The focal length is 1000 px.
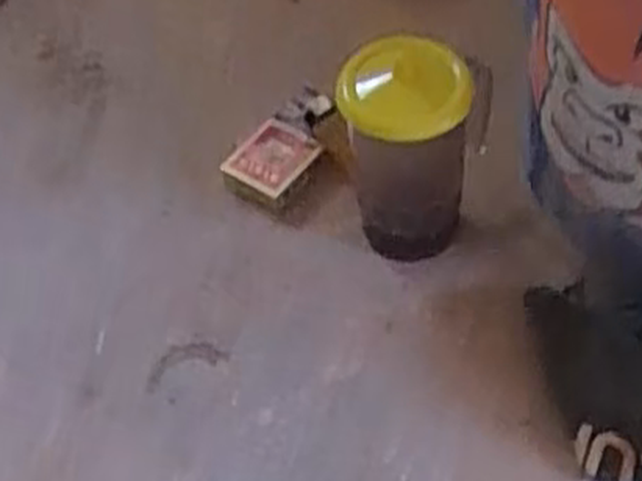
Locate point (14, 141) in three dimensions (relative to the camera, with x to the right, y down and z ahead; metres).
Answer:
(-0.225, -0.072, 0.771)

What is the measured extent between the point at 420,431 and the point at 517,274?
0.414ft

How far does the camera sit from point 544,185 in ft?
2.019

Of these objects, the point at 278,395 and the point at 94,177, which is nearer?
the point at 278,395

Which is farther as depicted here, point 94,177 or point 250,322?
point 94,177

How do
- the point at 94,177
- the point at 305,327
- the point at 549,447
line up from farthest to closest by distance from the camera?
the point at 94,177, the point at 305,327, the point at 549,447

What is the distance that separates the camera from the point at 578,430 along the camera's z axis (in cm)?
55.8

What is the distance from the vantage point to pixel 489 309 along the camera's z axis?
0.635 metres

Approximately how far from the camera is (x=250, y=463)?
1.911ft

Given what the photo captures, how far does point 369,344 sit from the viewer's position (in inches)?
24.94

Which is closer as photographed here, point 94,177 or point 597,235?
point 597,235

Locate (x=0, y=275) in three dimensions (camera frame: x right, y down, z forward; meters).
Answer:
(-0.216, 0.025, 0.703)

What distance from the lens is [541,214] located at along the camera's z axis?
62.6 centimetres

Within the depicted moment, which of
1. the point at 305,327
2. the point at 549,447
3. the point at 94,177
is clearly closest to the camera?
the point at 549,447

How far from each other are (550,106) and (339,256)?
0.582 feet

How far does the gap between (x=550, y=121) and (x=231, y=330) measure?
0.238 meters

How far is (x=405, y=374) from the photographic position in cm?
61.2

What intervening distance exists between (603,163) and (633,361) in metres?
0.117

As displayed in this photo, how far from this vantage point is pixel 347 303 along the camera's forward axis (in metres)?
0.651

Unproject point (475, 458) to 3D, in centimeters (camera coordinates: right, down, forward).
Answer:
(8.9, 12.5, 56.4)

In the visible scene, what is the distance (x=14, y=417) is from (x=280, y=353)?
16.2cm

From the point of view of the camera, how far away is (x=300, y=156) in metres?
0.715

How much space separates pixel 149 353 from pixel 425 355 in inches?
6.78
